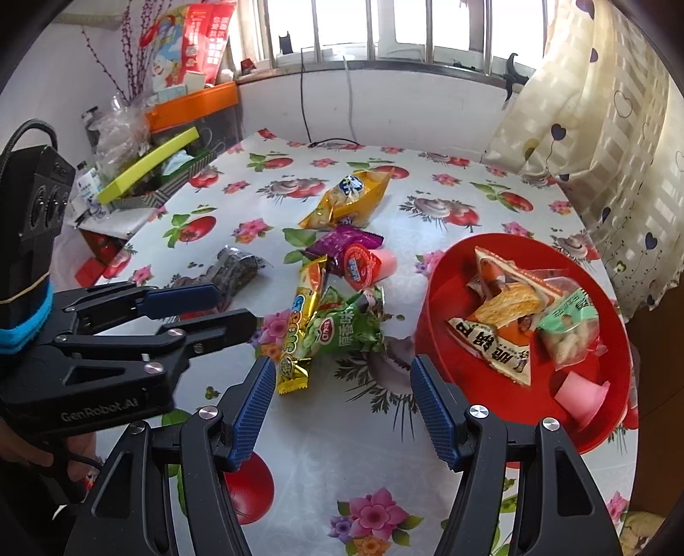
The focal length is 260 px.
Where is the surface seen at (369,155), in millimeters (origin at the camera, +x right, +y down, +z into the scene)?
(59, -289, 510)

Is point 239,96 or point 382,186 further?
point 239,96

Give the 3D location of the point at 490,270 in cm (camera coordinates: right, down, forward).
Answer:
(11.1, -1.5, 17.4)

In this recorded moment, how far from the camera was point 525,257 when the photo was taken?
230mm

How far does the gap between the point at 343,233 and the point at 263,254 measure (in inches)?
4.02

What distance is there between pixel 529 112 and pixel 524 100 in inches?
1.10

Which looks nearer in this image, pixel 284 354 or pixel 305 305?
pixel 284 354

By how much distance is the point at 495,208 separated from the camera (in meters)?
0.361

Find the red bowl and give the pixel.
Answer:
(616, 325)

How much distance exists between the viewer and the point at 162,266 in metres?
0.304

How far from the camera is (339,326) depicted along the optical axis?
185mm

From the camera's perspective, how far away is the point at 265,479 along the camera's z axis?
14.6 cm

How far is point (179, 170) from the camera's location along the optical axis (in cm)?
48.0

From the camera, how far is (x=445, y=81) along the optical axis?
0.423m

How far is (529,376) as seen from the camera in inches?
6.06

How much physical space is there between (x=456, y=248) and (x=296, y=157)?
0.452 metres

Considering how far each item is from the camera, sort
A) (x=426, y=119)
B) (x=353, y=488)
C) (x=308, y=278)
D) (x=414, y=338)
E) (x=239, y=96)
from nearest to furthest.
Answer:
(x=353, y=488), (x=414, y=338), (x=308, y=278), (x=426, y=119), (x=239, y=96)

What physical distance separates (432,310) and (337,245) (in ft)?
0.364
